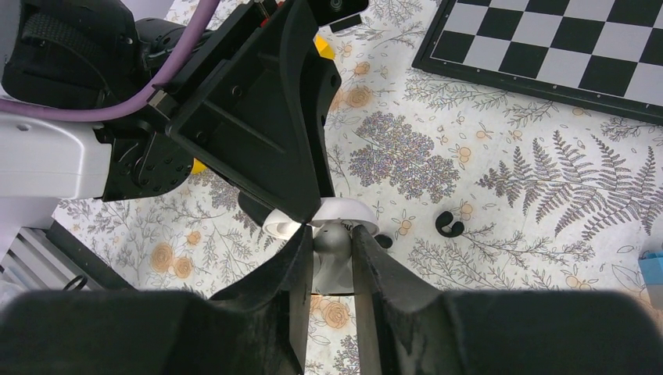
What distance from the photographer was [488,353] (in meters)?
0.030

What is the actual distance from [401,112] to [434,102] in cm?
3.7

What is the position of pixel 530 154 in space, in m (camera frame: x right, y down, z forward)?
(0.190, -0.036, 0.325)

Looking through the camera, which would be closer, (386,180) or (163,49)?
(163,49)

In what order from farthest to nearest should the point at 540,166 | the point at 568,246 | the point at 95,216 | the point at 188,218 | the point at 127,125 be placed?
1. the point at 95,216
2. the point at 188,218
3. the point at 540,166
4. the point at 568,246
5. the point at 127,125

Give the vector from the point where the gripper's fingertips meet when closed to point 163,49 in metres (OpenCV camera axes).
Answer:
(-0.105, -0.106, 0.058)

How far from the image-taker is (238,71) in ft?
0.558

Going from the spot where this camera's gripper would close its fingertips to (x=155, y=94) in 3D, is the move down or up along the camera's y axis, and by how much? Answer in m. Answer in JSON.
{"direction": "up", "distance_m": 0.067}

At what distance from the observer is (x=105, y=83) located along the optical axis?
0.656 ft

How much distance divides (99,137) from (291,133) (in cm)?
15.0

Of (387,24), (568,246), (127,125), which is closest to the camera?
(127,125)

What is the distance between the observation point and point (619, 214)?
28.9 cm

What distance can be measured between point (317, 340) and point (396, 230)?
5.56 inches

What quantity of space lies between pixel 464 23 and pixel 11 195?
0.416 meters

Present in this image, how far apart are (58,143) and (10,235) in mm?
532

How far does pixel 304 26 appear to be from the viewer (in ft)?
0.595

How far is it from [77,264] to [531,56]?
2.190 feet

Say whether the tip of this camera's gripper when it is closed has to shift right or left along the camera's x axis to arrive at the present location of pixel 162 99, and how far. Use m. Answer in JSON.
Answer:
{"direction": "left", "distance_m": 0.082}

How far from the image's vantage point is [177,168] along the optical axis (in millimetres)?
265

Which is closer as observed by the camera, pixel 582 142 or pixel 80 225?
pixel 582 142

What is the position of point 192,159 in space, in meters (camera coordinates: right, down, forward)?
(-0.114, -0.025, 0.270)

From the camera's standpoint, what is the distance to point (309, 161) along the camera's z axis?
0.151 meters

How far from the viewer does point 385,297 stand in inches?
2.80

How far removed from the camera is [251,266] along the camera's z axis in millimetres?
401

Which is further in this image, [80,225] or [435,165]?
[80,225]

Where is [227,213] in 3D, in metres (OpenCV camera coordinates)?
(-0.137, 0.029, 0.432)

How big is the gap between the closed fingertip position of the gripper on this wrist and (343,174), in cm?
24.3
